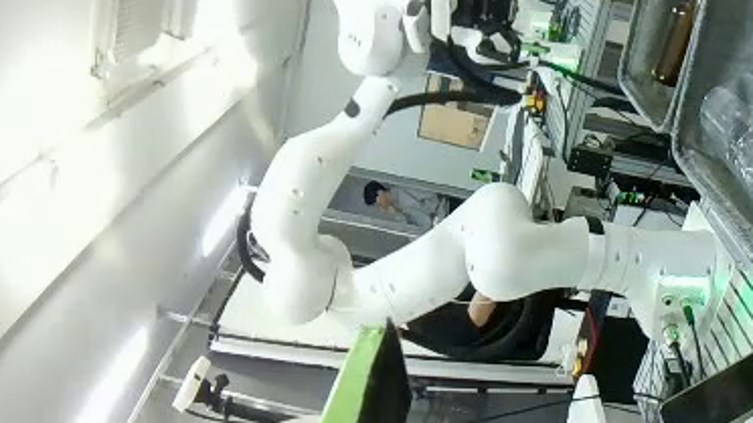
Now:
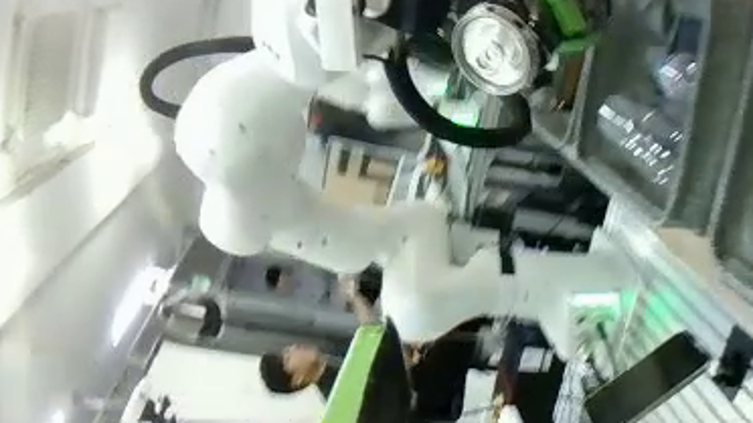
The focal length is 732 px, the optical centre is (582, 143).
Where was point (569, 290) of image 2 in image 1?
[660, 267]
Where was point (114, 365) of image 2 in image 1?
[203, 276]
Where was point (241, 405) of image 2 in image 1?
[325, 330]
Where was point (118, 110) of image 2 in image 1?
[215, 32]
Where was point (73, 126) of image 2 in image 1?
[168, 48]
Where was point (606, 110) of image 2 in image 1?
[709, 108]
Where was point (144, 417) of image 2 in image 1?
[199, 398]
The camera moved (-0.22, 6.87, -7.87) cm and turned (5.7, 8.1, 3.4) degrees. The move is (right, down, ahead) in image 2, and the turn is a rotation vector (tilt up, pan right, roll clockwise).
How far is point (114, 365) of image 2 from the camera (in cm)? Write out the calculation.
Match in image 1: (203, 276)
Lens distortion: too large to triangulate
Estimated depth: about 373.3 cm
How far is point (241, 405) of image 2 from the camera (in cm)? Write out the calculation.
Match in image 1: (325, 330)
Lens distortion: too large to triangulate
Estimated depth: about 364.7 cm
